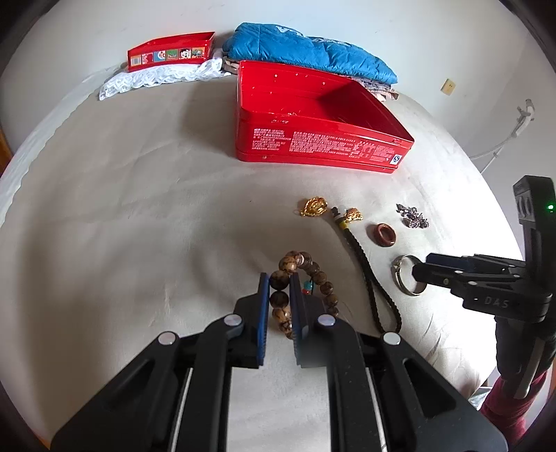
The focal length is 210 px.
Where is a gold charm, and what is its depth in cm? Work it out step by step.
Location: (315, 206)
Edges: (304, 206), (327, 206)
Size in pixels = 327 - 304 = 23 px
Actual size ~ 2.4 cm
Depth = focal length * actual size / size in pixels = 210 * 2.4 / 23 = 21.9 cm
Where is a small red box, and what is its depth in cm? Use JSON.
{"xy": [300, 104], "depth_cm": 36.0}
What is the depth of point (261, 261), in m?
0.181
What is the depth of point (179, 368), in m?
0.062
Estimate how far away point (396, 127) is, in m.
0.279
